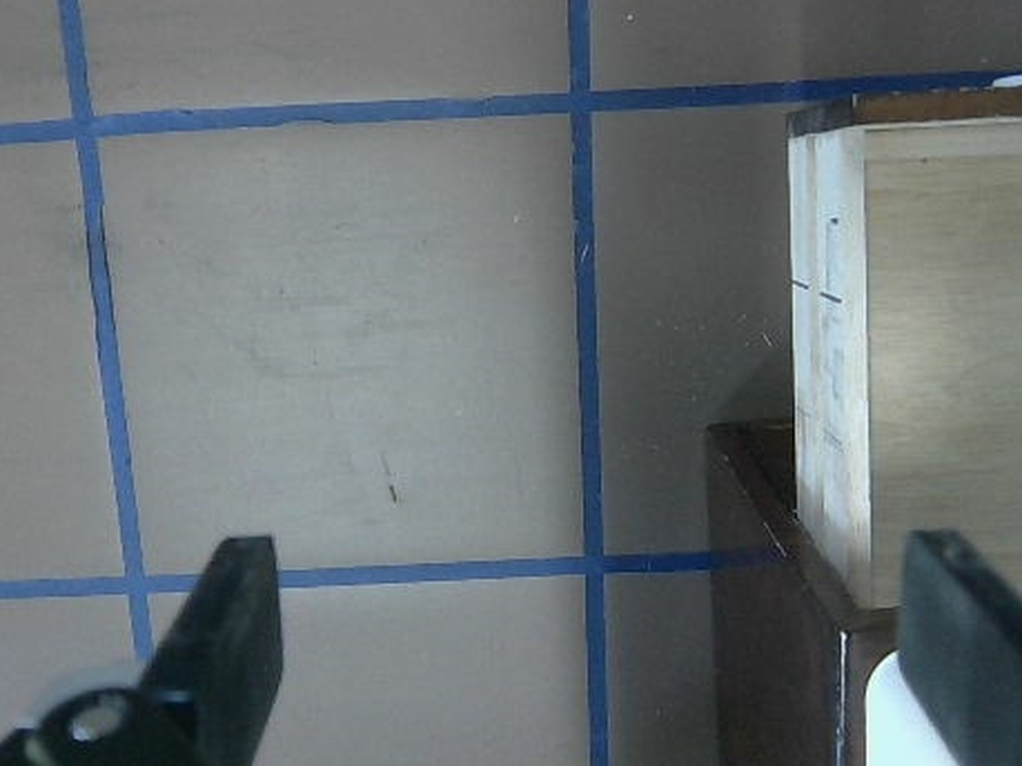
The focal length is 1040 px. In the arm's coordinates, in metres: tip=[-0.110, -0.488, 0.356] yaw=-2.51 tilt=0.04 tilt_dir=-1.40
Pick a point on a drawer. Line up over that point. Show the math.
Drawer: pixel (987, 339)
Spot straight below the gripper: (541, 250)
Error right in the image ≈ 0.164 m
Error up in the image ≈ -0.021 m
Image right, in the arm's axes = (cos(yaw), sin(yaw)) = (cos(-2.51), sin(-2.51)) = (-0.807, -0.590)
Image up, in the arm's axes = (-sin(yaw), cos(yaw)) = (0.590, -0.807)
Move = error right · image right + error up · image up = 0.164 · (-0.807, -0.590) + (-0.021) · (0.590, -0.807) = (-0.145, -0.080) m
New position = tip + move = (-0.110, -0.488) + (-0.145, -0.080) = (-0.255, -0.568) m
Distance to move = √((-0.145)² + (-0.080)²) = 0.166 m
Lined up before the move (within 0.02 m)? 0.166 ≥ 0.02, so no
